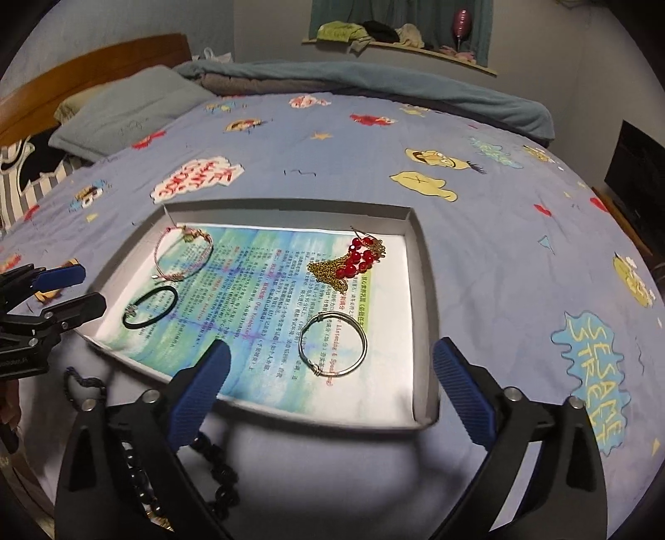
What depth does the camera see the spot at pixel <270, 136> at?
~49.8 cm
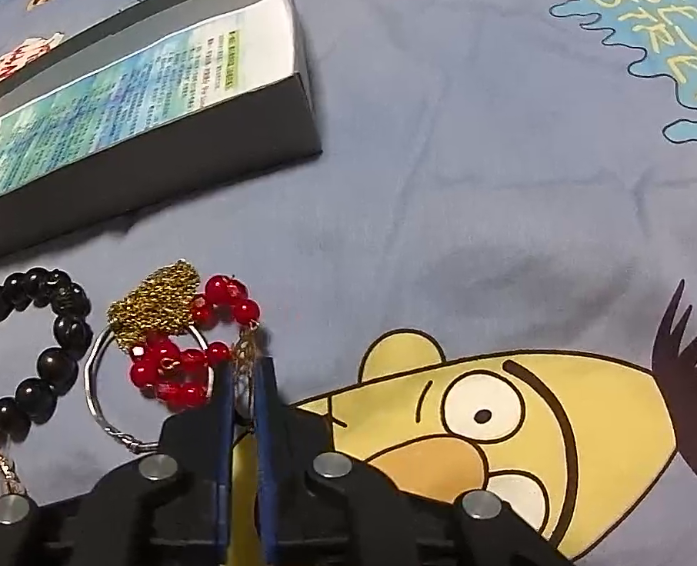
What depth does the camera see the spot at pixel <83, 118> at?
~25.8 cm
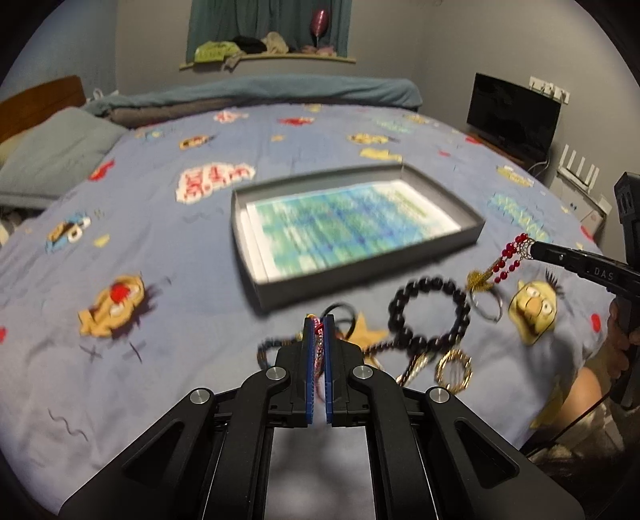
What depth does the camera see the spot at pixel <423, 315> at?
~21.6 cm
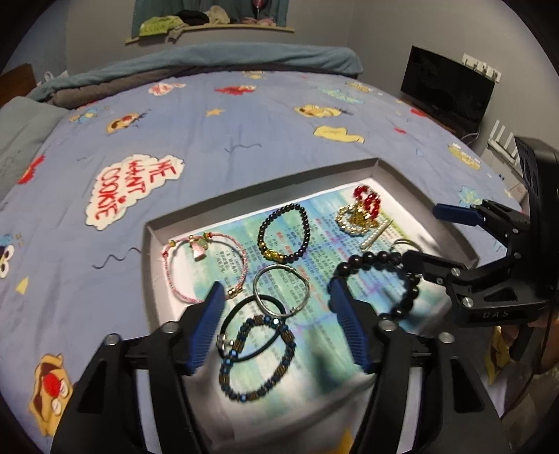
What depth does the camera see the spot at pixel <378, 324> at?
~7.3 cm
